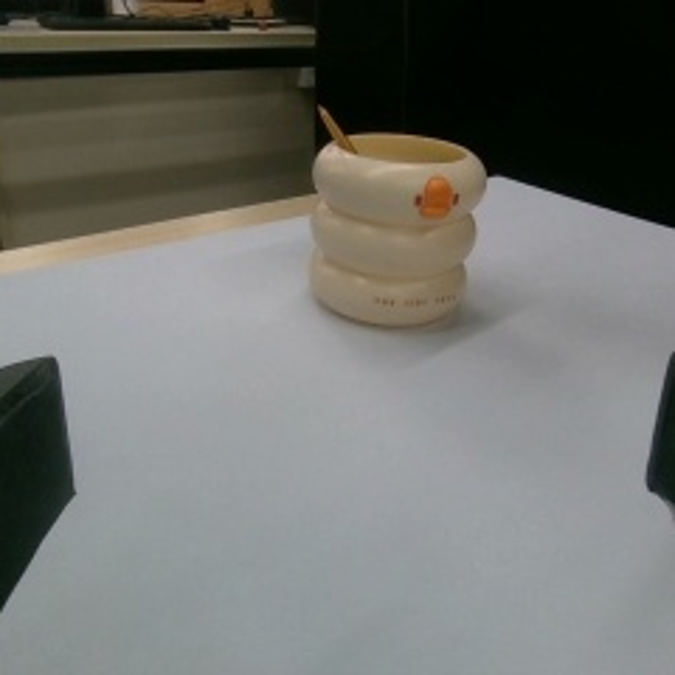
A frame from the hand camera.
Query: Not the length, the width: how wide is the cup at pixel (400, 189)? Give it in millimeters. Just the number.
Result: 99
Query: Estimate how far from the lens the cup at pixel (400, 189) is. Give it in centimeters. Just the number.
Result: 32.8
